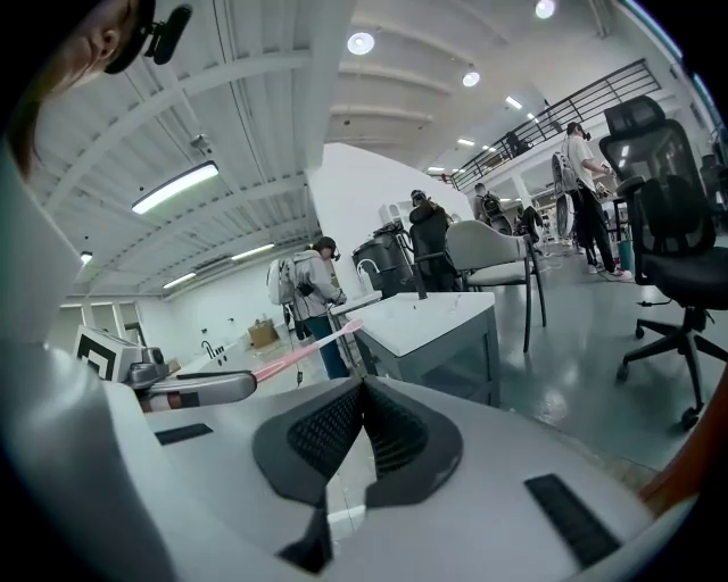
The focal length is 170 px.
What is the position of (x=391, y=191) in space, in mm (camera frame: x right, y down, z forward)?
(524, -1989, 3110)

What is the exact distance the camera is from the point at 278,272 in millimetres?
1393

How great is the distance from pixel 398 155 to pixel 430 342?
7.897 meters

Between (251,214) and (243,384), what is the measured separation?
3615mm

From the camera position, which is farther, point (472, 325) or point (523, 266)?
point (523, 266)

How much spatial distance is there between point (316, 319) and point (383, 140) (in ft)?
23.352

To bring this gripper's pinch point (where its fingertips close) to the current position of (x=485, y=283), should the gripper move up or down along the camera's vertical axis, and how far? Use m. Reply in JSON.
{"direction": "up", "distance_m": 0.103}

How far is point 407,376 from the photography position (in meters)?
0.401

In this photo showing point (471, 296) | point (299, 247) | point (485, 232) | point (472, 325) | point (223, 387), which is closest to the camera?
point (223, 387)

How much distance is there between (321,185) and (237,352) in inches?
128.92

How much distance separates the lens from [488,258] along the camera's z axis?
2.531 ft

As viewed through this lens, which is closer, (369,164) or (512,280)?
(512,280)

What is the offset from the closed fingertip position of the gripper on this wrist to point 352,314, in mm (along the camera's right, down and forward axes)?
(-72, 80, 900)

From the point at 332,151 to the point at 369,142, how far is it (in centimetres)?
384.4

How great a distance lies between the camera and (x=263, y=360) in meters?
3.026

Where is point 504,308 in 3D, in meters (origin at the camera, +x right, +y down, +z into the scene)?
(1.287, 0.156, 1.338)

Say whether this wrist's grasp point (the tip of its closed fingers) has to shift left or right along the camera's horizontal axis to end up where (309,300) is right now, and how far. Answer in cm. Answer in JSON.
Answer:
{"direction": "left", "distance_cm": 47.7}

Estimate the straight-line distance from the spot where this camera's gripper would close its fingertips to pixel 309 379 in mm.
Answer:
2113

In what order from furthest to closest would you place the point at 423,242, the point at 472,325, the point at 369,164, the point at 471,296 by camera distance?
the point at 369,164, the point at 423,242, the point at 471,296, the point at 472,325

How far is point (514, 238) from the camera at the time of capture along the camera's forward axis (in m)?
0.666

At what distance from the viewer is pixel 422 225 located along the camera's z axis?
1.480 m

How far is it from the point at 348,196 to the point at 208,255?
3640mm

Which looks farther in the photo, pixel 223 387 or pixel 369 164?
pixel 369 164

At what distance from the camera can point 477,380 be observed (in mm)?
572

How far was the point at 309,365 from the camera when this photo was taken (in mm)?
2250

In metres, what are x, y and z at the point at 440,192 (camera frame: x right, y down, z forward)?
(1.809, -2.383, 3.611)

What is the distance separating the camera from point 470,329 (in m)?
0.456
